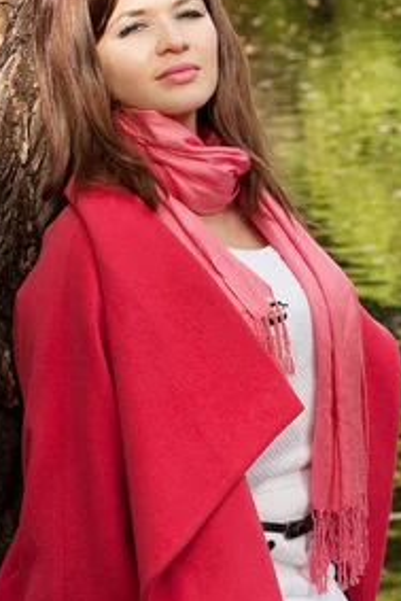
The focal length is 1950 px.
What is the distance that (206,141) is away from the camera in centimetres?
299

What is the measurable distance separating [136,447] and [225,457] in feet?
0.40

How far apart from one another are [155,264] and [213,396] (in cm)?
19

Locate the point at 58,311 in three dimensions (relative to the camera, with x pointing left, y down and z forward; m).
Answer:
(0.19, 0.01, 2.66)

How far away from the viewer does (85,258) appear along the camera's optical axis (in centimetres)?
265

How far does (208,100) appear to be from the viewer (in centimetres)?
299

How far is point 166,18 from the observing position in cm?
285

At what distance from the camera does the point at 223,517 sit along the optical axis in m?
2.58

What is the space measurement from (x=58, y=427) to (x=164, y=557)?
250mm

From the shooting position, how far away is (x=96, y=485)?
2.58 meters

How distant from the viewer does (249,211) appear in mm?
2922

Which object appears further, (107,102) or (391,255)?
(391,255)

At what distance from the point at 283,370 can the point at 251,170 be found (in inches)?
13.6

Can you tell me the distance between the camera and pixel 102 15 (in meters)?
2.84

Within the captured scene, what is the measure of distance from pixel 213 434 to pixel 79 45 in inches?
23.9

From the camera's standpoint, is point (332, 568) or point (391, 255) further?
point (391, 255)

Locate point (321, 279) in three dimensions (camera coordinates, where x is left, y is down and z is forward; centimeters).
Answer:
(-18, -3, 284)

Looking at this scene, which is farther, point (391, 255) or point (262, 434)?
point (391, 255)

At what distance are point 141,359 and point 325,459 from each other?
0.34 meters

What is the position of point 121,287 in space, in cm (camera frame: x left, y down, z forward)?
(10, -2, 261)

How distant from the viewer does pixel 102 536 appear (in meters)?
2.58
